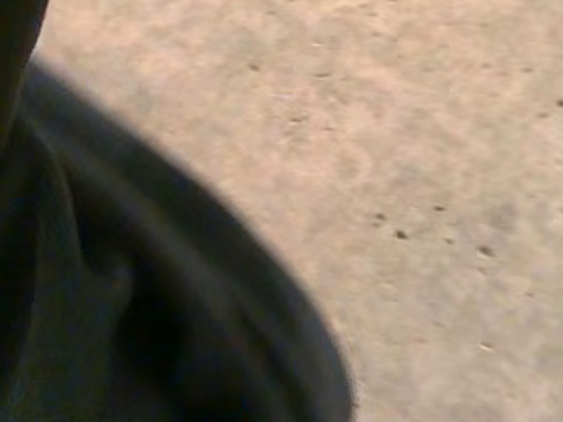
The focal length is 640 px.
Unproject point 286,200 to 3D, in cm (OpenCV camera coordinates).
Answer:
(0.5, -1.0, 55.4)

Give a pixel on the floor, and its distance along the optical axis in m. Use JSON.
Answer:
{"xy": [557, 189], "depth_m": 0.531}

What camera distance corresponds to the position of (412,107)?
0.54m

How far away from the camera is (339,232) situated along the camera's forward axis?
0.55 m

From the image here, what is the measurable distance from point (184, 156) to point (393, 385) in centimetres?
26.7

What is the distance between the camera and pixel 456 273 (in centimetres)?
54.3

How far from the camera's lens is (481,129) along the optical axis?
0.53 m

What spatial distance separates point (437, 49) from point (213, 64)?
194 mm

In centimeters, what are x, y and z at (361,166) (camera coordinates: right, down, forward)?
(6.9, -3.9, 54.6)

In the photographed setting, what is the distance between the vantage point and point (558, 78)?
525 millimetres

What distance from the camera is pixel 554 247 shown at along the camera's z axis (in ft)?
1.75

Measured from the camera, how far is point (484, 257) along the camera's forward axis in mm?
540

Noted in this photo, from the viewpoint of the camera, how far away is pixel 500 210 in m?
0.54

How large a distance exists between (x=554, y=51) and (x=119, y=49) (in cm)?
37.6

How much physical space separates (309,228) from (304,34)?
0.546 feet
